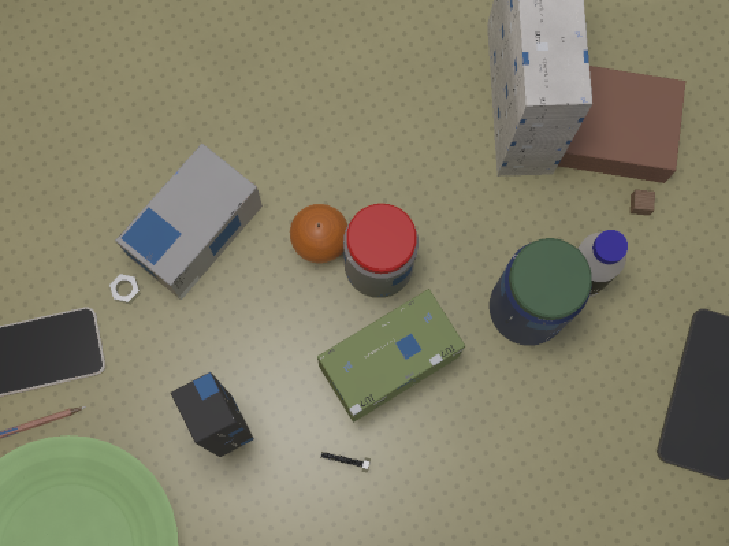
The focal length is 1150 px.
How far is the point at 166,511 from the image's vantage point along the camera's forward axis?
3.598ft

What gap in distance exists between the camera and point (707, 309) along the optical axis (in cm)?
115.7

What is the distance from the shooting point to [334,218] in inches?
44.43

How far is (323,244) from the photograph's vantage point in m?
1.12

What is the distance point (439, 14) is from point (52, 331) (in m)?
0.52

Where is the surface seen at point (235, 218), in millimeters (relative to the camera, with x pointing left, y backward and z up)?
(126, -1126, 53)

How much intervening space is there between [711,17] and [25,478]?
2.803 feet

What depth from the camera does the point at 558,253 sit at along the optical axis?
3.368ft

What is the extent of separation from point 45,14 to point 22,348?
35.8 cm

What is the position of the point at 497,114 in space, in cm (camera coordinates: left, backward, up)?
(-13.6, -117.6, 16.2)

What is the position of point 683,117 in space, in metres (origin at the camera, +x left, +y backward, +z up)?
(-0.336, -1.210, 0.165)

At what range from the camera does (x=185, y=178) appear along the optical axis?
3.658ft

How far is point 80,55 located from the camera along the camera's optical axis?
1.22 m

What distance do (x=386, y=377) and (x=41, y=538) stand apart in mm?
367

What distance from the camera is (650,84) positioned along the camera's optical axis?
117.0 cm

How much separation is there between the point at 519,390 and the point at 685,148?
1.029 feet

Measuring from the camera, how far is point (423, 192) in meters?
1.19
